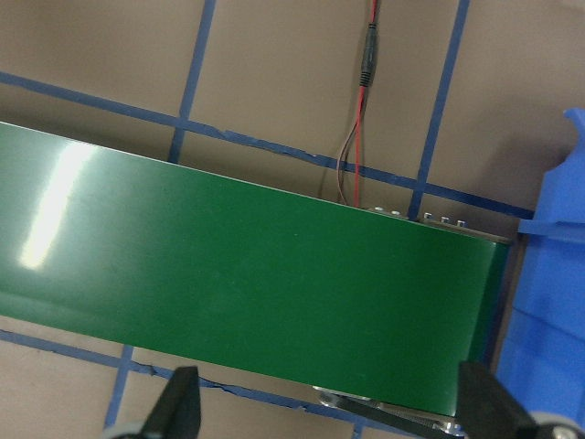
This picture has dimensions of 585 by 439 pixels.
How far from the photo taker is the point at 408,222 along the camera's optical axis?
34.4cm

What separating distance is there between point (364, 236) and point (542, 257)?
177mm

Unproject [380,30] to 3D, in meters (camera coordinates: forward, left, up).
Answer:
(0.409, -0.083, 0.182)

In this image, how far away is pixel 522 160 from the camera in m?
0.418

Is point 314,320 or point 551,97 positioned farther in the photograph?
point 551,97

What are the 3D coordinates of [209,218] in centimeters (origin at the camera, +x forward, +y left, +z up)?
(34.1, 6.8, 0.1)

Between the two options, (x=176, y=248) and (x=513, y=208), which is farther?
(x=513, y=208)

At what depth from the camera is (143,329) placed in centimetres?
34.2

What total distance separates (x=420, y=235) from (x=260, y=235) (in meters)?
0.130

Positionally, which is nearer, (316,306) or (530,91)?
(316,306)

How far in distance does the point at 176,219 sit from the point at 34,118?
190 millimetres

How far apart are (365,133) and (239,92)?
128 millimetres

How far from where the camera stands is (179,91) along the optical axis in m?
0.405

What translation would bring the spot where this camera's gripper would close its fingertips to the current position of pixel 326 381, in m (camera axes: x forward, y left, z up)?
(0.188, -0.015, -0.075)

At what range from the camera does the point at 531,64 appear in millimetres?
415

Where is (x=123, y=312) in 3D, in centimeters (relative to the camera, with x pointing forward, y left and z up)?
(34.1, 13.7, -7.4)

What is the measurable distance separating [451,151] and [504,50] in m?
0.111

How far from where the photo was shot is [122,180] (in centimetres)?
33.8

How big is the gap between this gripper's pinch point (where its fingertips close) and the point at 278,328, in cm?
19.0

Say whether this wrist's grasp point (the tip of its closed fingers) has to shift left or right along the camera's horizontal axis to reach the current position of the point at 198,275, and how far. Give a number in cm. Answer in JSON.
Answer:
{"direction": "left", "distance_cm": 8.9}

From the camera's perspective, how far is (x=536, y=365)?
364 mm

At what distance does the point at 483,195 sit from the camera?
1.374ft

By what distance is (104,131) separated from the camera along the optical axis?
40.4 cm

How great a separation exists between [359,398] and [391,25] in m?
0.342

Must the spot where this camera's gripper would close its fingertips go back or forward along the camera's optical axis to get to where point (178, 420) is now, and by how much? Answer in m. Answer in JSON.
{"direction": "back", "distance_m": 0.039}
